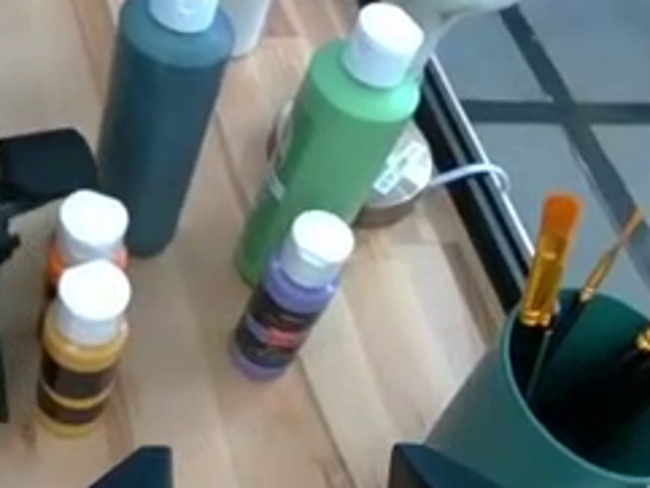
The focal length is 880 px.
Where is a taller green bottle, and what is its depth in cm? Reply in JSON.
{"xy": [357, 103], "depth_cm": 36.3}
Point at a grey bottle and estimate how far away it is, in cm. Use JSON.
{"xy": [176, 33], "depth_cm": 35.6}
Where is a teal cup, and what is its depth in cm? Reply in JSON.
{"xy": [486, 432], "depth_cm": 34.7}
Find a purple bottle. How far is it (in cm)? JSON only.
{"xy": [303, 279], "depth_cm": 37.9}
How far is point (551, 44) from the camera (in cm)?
211.5
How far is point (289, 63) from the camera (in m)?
0.579
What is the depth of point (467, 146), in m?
0.549
